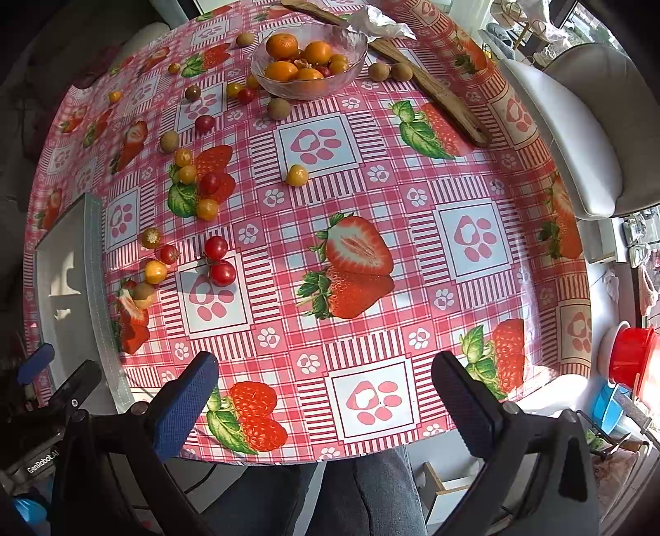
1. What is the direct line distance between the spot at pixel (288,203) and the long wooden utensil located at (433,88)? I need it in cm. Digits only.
21.9
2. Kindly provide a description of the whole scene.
A table covered with a strawberry-patterned cloth fills most of the view, with small tomatoes and brownish round items scattered mainly over its left side and a clear bowl of fruit near the far edge. A wooden utensil and a crumpled white item lie close to the bowl, while a grey tray rests at the left. Two dark gripper fingers extend from the bottom of the view, a person's legs are visible below the table, and a light-coloured chair stands at the right.
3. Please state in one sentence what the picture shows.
The picture shows a robotic gripper above a table with a patterned cloth, on which there are scattered small round items, a bowl of fruit, a long wooden utensil and a grey tray.
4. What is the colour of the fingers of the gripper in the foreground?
Black or very dark
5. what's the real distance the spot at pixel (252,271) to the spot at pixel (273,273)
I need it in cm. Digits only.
2.0
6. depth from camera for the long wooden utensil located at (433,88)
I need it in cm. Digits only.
20.9
